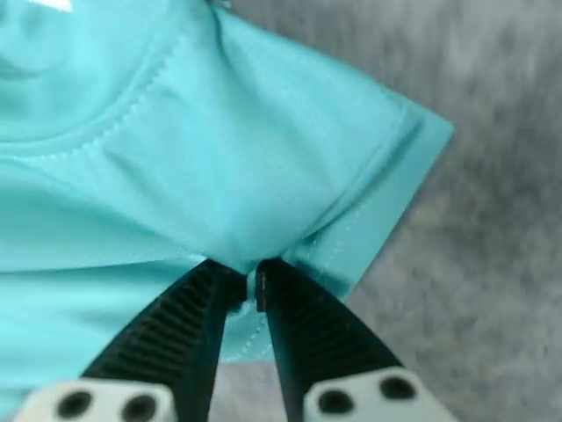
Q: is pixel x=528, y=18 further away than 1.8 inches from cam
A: Yes
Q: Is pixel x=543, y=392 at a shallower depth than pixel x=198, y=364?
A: No
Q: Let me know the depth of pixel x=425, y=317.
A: 5 inches
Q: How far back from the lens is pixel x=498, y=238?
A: 5 inches
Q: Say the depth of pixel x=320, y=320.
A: 4 inches
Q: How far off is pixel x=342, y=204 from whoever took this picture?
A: 4 inches
